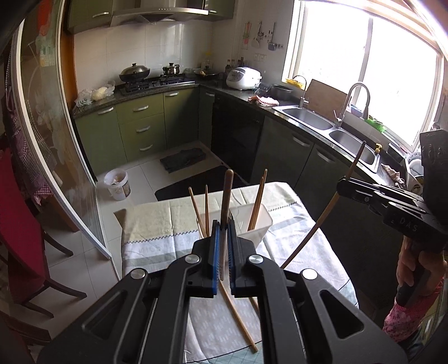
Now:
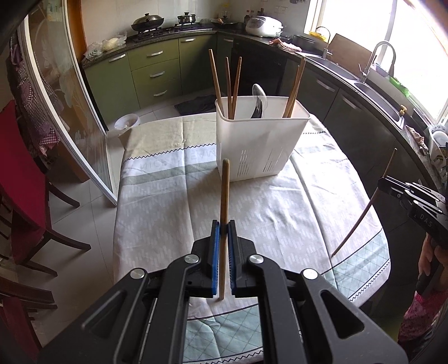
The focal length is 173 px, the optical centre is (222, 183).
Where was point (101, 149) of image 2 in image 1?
[92, 200]
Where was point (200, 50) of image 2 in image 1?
[184, 105]
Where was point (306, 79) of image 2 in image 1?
[283, 137]
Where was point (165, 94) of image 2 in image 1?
[151, 148]
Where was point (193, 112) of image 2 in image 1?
[177, 168]
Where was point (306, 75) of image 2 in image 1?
[282, 133]
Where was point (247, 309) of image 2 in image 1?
[231, 354]
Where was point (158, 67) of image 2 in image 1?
[144, 122]
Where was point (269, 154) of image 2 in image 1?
hidden
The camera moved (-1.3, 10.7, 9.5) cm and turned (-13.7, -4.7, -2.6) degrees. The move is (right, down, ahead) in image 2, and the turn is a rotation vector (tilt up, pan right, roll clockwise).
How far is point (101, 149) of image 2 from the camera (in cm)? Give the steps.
In image 1: (92, 200)
Lens distortion: too large to triangulate
Depth ≈ 109.7 cm
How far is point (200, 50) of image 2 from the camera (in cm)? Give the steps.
In image 1: (184, 105)
Lens distortion: too large to triangulate
Depth ≈ 128.9 cm
